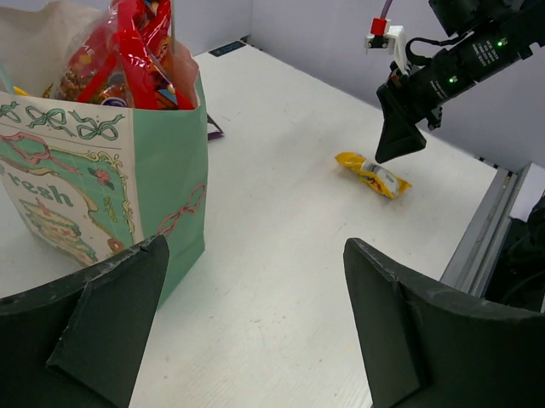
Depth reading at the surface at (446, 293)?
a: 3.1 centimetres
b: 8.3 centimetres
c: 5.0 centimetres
b
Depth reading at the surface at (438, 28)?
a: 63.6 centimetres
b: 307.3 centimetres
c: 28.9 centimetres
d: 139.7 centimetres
a
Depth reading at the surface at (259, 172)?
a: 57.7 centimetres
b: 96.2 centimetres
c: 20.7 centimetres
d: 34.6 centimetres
a
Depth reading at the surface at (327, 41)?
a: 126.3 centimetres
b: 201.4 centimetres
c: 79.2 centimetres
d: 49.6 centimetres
c
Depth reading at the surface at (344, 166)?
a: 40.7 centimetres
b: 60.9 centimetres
b
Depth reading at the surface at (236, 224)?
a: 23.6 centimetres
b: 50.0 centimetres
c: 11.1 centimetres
b
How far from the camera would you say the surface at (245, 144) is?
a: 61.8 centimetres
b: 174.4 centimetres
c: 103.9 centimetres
a
